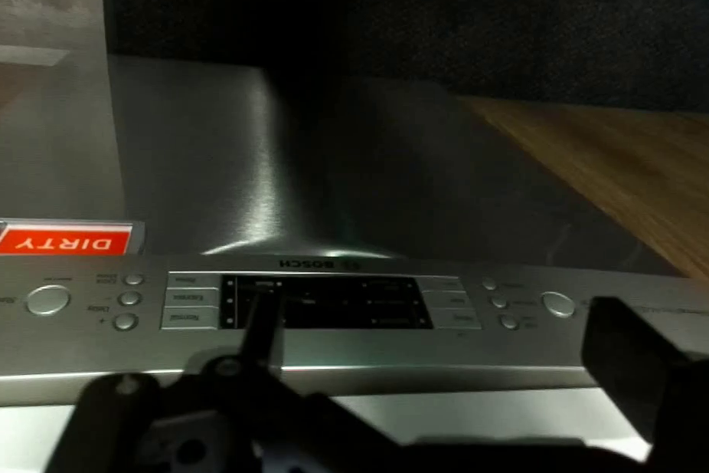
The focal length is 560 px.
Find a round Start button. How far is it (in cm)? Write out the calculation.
Pixel: (48, 299)
Endpoints: (26, 300), (69, 300)
Size in pixels = 69 - 26 = 43 px
Real size ≈ 2.2 cm
Depth = focal length · real size / size in pixels = 560 · 2.2 / 43 = 28.7 cm
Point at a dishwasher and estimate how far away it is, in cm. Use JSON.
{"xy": [193, 153], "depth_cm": 52.3}
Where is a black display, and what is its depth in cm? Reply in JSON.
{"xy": [338, 303], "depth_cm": 32.1}
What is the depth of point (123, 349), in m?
0.275
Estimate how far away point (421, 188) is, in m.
0.521
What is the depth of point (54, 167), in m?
0.455
